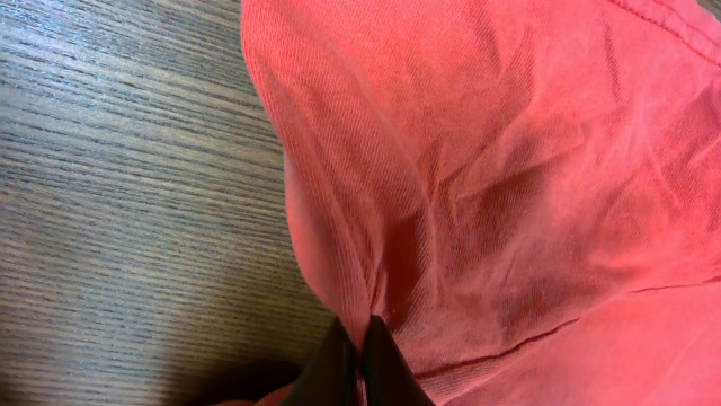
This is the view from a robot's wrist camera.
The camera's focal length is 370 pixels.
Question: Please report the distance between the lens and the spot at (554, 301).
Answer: Its depth is about 5.7 in.

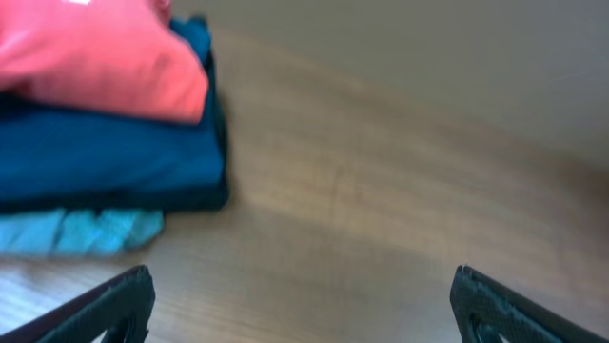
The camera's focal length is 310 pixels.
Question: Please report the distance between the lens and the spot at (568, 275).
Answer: Its depth is about 17.5 in.

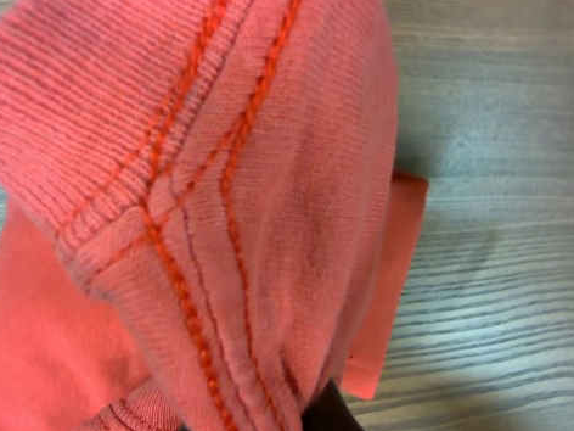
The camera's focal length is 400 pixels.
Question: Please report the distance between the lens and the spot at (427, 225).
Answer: Its depth is about 10.6 in.

